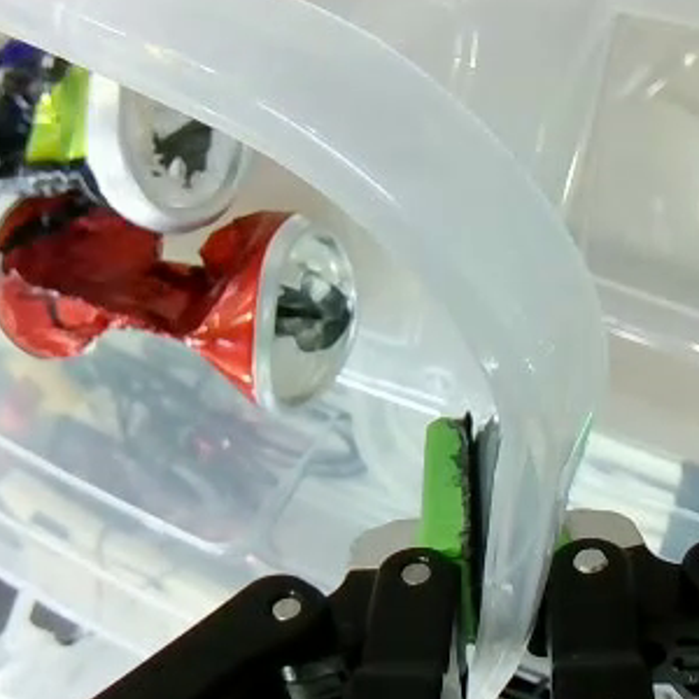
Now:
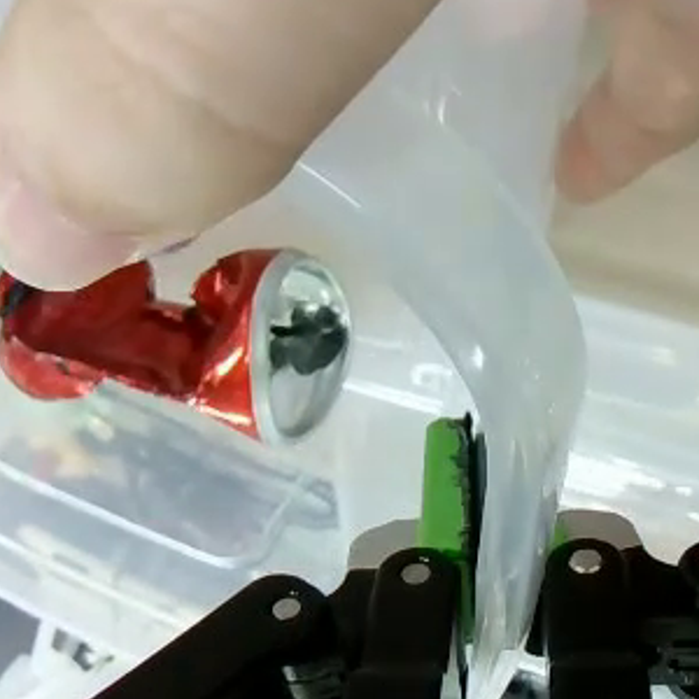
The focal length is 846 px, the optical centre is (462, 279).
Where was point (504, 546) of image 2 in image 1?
moved
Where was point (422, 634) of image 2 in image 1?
on the gripper
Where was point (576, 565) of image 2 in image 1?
on the gripper
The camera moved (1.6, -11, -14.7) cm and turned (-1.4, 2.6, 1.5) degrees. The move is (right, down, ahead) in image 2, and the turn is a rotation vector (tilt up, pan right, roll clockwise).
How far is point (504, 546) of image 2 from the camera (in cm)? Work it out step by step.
In image 1: it moved, so can't triangulate
Depth by eye: about 11.6 cm
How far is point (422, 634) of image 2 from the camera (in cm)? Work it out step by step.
In image 1: it moves with the camera, so can't triangulate
Depth by eye: about 9.7 cm
